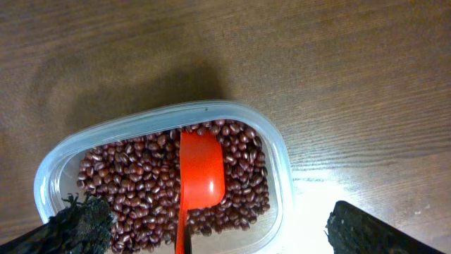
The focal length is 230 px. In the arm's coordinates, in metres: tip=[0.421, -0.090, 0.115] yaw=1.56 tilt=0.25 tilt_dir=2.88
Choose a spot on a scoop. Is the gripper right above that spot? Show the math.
Scoop: pixel (202, 185)
Spot straight below the gripper: (218, 161)
Offset right in the picture ≈ -0.011 m
Offset up in the picture ≈ -0.014 m
Picture right, in the arm's axes = (cos(yaw), sin(yaw)) = (cos(1.56), sin(1.56)) = (0.011, 1.000)
Picture up, in the arm's axes = (-sin(yaw), cos(yaw)) = (-1.000, 0.011)
Move = offset right * picture right + offset up * picture up = -0.011 * (0.011, 1.000) + (-0.014) * (-1.000, 0.011) = (0.014, -0.011) m
Target = tip + move = (0.421, -0.090) + (0.014, -0.011) = (0.435, -0.101) m
Distance to move = sqrt(0.014^2 + (-0.011)^2) = 0.018 m
Lined up (within 0.02 m)? 0.018 < 0.02, so yes
